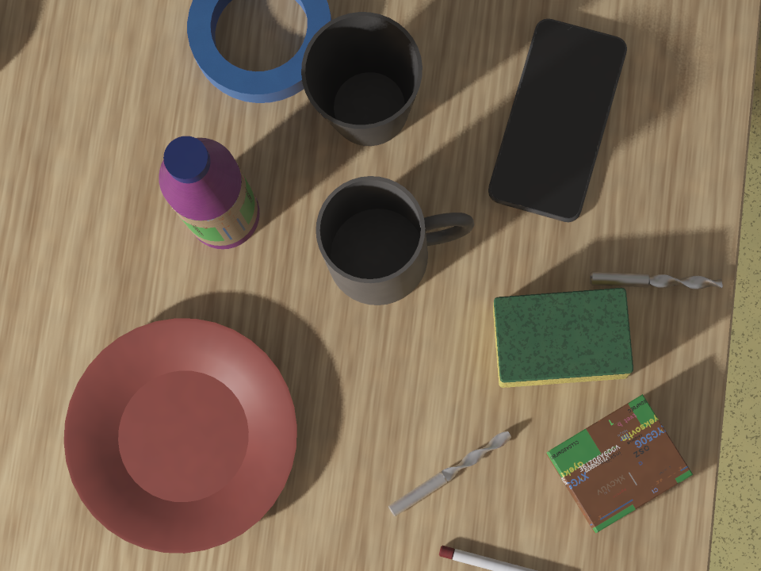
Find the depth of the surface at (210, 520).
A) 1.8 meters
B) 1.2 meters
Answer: B
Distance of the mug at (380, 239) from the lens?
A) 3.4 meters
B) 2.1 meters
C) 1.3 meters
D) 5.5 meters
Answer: C
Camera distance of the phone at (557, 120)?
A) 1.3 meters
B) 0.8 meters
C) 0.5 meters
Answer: A
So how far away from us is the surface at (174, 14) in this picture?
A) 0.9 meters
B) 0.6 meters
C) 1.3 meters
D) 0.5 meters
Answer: C
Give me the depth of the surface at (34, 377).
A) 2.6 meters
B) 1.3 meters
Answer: B
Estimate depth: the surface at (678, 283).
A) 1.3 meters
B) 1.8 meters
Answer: A
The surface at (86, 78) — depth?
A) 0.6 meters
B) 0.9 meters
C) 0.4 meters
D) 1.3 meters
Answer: D
